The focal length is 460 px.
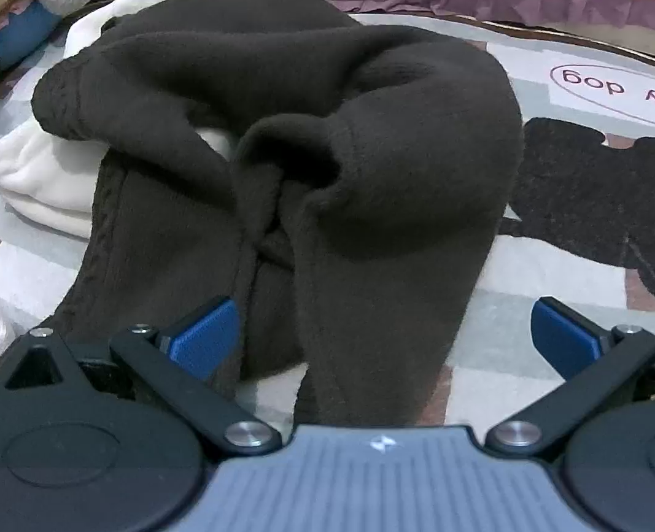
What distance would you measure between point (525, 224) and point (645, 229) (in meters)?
0.117

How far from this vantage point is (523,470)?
0.055m

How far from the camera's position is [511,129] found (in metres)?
0.270

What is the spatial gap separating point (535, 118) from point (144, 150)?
0.359 m

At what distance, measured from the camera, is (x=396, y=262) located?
28.7 centimetres

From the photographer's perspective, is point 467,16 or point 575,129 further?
point 467,16

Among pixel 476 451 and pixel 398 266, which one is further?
pixel 398 266

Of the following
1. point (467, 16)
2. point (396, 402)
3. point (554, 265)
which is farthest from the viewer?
point (467, 16)

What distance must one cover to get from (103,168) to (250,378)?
18.8 cm

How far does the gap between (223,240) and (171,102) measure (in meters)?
0.110

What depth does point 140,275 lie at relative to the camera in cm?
31.3

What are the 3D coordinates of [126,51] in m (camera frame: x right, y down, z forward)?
(-0.164, -0.161, 0.312)

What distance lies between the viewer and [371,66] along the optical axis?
0.305 meters

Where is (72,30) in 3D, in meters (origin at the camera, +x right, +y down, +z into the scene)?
(-0.298, -0.249, 0.416)

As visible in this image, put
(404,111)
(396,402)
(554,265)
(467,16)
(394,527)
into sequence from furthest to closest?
(467,16) > (554,265) > (396,402) > (404,111) > (394,527)

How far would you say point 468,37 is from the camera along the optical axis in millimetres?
482

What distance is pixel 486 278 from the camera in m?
0.335

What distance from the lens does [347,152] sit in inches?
8.83

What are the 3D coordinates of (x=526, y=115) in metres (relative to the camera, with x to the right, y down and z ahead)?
(0.196, -0.147, 0.412)

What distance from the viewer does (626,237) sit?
0.336 meters

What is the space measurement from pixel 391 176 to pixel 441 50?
12.3 cm

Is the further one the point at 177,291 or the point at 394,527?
the point at 177,291

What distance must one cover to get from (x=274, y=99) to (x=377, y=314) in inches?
6.67
